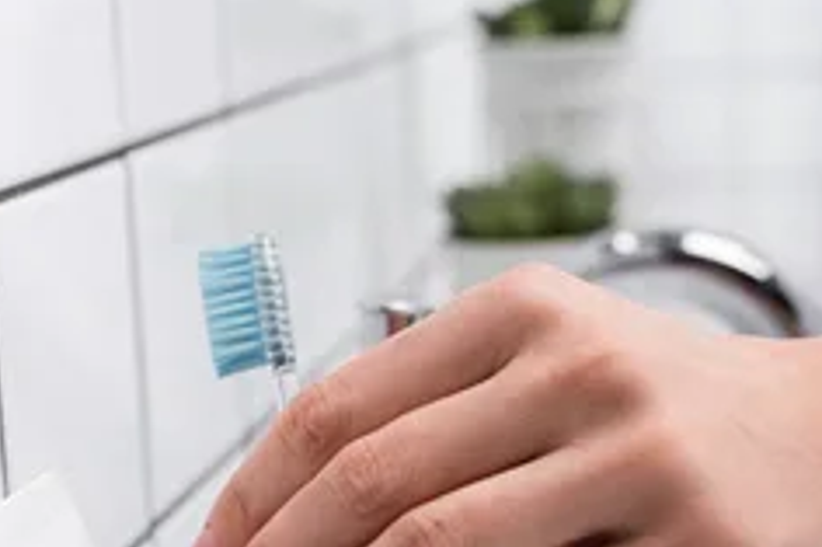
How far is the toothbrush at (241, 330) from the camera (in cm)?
49.5
